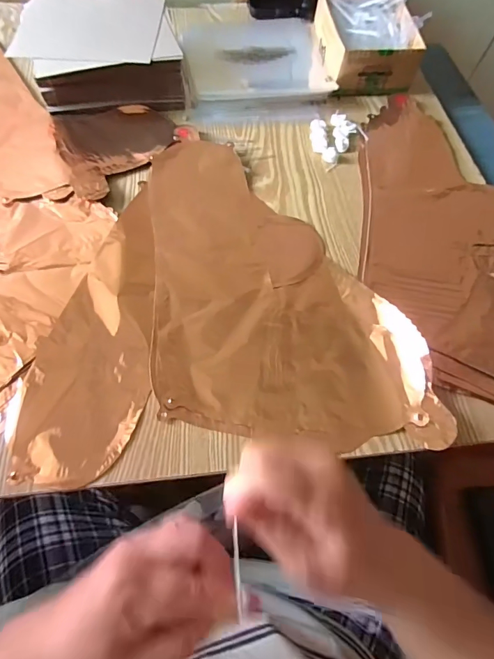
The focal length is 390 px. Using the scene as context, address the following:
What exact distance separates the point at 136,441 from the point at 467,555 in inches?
23.64

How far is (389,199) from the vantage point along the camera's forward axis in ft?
1.690

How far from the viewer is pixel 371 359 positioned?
16.14 inches

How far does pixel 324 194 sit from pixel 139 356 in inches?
12.49

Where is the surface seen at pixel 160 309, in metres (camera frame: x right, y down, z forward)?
(-0.094, -0.022, 0.423)

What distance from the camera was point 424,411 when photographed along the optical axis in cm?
38.6

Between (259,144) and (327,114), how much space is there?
0.401 ft

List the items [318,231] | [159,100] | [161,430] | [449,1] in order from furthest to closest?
1. [449,1]
2. [159,100]
3. [318,231]
4. [161,430]

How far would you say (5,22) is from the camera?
0.637m

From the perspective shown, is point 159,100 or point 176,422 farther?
point 159,100

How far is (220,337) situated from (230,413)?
0.078 m

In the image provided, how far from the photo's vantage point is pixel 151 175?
50.2 centimetres

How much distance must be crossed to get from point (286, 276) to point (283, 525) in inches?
11.27

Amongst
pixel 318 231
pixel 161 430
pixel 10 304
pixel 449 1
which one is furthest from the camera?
pixel 449 1

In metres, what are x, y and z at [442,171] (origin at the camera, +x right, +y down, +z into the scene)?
(0.270, -0.221, 0.542)

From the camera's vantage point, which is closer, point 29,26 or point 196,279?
point 196,279

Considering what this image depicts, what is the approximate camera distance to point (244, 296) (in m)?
0.437

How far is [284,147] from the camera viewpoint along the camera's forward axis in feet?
1.785

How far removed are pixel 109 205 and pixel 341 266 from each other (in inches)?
11.66

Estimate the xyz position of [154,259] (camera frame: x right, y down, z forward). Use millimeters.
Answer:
(-108, -82, 450)

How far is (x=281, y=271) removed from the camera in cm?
45.4

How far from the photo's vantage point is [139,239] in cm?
45.5

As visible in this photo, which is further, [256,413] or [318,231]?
[318,231]
